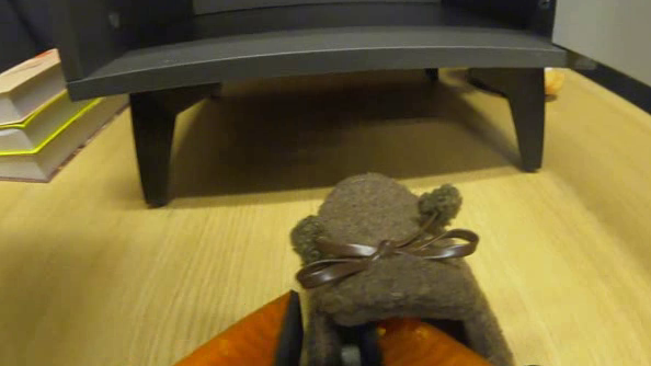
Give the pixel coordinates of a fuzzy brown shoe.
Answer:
[390,253]

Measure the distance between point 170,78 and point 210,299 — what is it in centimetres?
14.7

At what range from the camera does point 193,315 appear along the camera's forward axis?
18.0 cm

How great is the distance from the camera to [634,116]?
345 mm

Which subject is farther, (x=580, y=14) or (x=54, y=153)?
(x=54, y=153)

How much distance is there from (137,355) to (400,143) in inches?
11.04

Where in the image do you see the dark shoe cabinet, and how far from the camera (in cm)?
(316, 50), 18.8 cm

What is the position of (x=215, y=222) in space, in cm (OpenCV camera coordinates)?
(-7.7, 3.3, 24.4)

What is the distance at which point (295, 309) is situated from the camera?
0.447 ft

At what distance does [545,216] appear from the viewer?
0.729 ft

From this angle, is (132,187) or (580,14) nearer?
(580,14)

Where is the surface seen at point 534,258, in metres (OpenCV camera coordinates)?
(0.130, 0.057, 0.194)

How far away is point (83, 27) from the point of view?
0.168m

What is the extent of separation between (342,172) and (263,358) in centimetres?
20.2

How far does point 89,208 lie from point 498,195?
332mm

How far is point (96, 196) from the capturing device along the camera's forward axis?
0.274 meters

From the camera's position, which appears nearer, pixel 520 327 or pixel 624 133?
pixel 520 327

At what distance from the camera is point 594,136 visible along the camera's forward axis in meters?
0.307

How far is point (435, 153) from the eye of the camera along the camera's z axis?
299 mm
